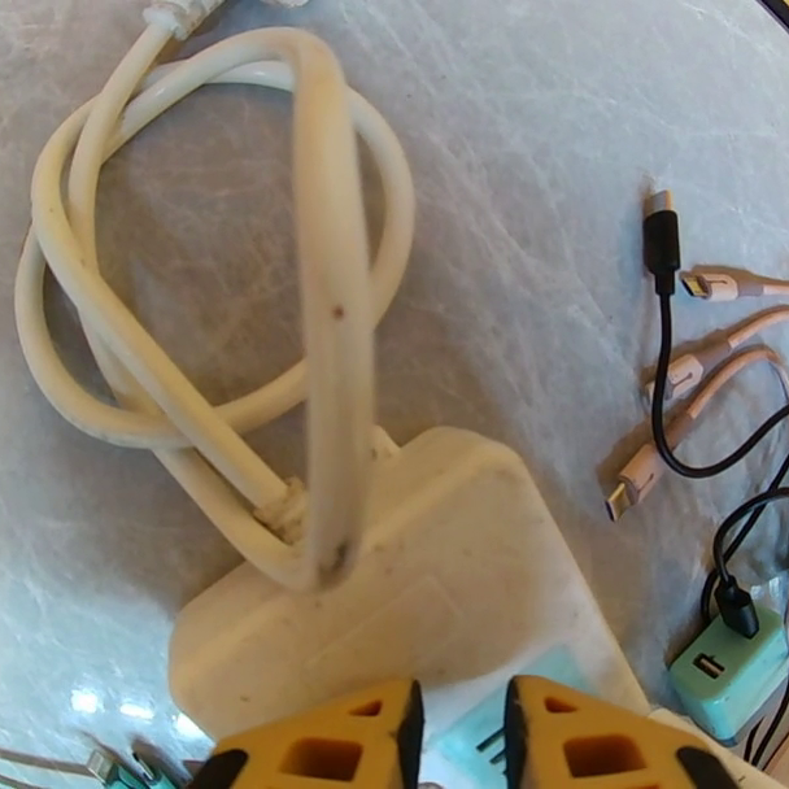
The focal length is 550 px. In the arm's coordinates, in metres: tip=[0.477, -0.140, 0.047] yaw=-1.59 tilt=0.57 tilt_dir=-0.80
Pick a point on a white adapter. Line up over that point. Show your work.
White adapter: at (463, 596)
Going straight down, the gripper lands at: (456, 674)
Gap right in the image ≈ 0.001 m
Gap up in the image ≈ 0.016 m
Image right, in the arm's axes = (cos(yaw), sin(yaw)) = (cos(-1.59), sin(-1.59)) = (-0.019, -1.000)
Image up, in the arm's axes = (-sin(yaw), cos(yaw)) = (1.000, -0.019)
Move = gap right × image right + gap up × image up = 0.001 × (-0.019, -1.000) + 0.016 × (1.000, -0.019) = (0.016, -0.001) m
New position = tip + move = (0.477, -0.140) + (0.016, -0.001) = (0.493, -0.141) m
Length of the move = √(0.016² + (-0.001)²) = 0.016 m
Lined up before the move (within 0.02 m)? 0.016 < 0.02, so yes
